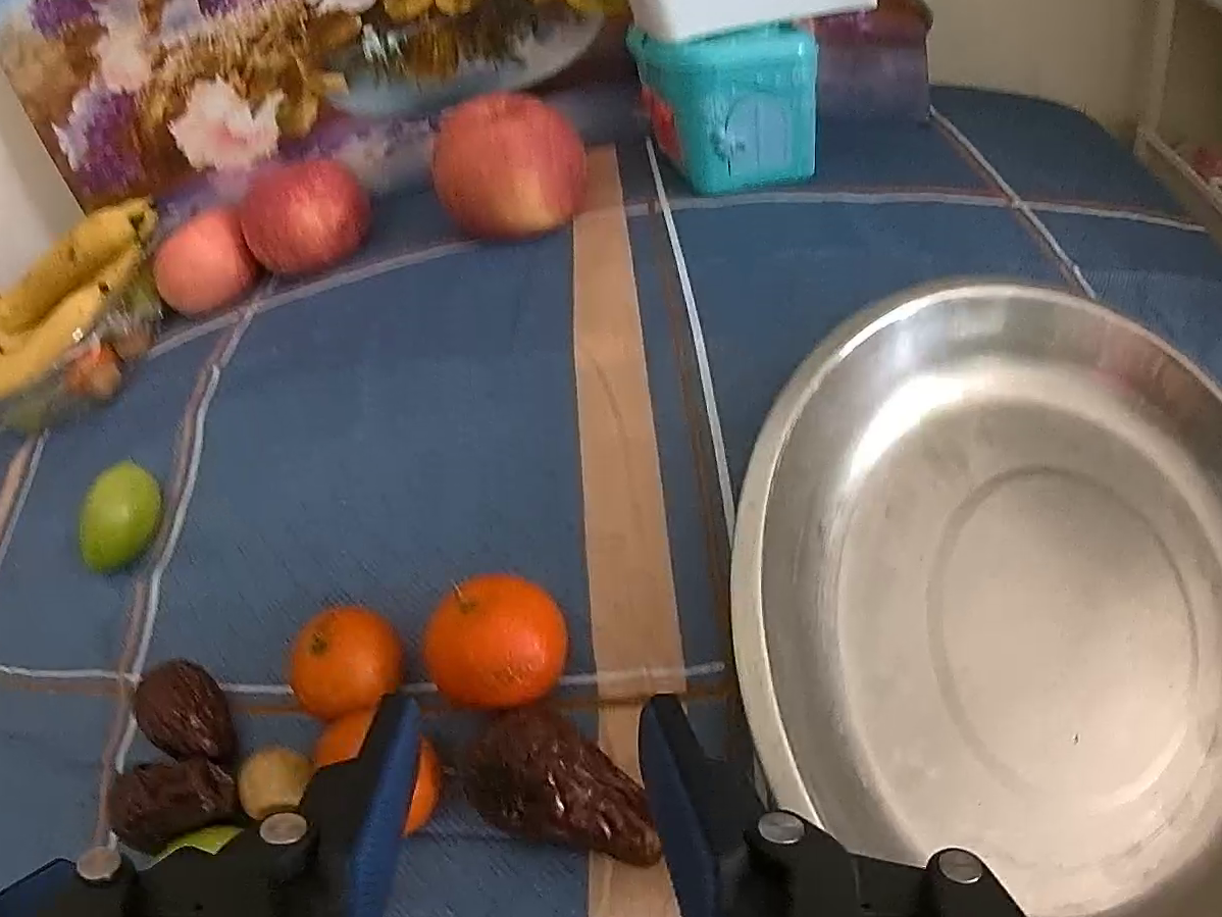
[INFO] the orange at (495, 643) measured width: 4 centimeters
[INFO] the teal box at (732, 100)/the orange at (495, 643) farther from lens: the teal box
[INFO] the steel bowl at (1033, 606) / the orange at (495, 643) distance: 16 centimeters
